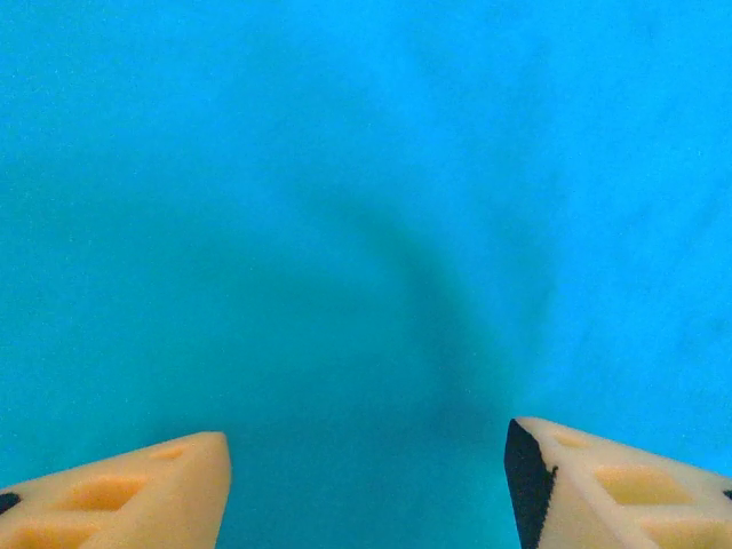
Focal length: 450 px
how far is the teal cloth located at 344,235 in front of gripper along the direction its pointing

about 2.6 centimetres

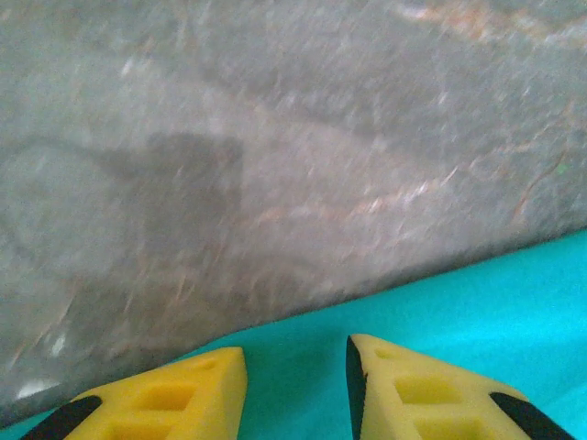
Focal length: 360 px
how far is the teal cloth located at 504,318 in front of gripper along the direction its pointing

about 1.6 centimetres

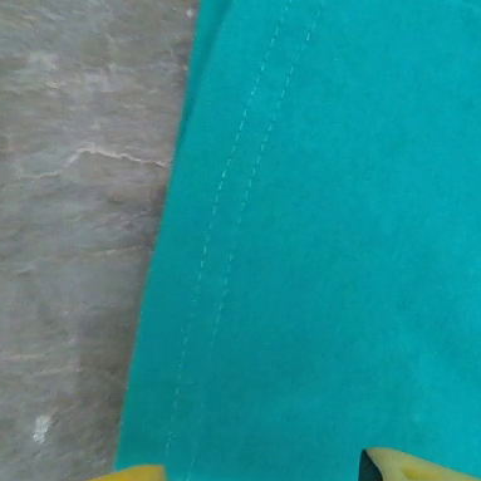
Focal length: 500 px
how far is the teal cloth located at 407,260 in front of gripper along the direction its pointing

about 4.5 centimetres

